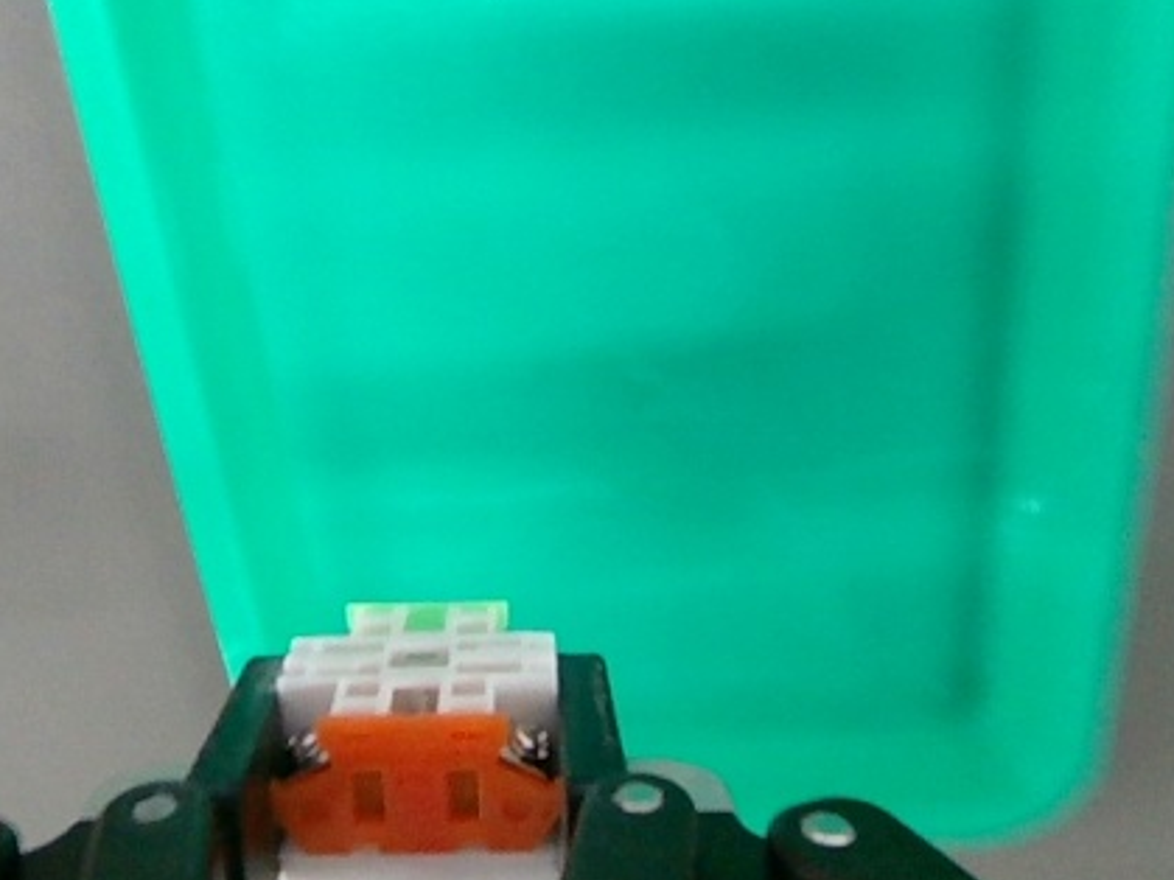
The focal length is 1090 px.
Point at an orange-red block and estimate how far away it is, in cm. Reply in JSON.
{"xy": [418, 769], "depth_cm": 12.5}
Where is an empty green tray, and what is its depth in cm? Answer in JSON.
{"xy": [659, 231], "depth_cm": 29.7}
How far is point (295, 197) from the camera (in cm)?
29.9
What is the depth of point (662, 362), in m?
0.313
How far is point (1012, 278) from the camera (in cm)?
29.6
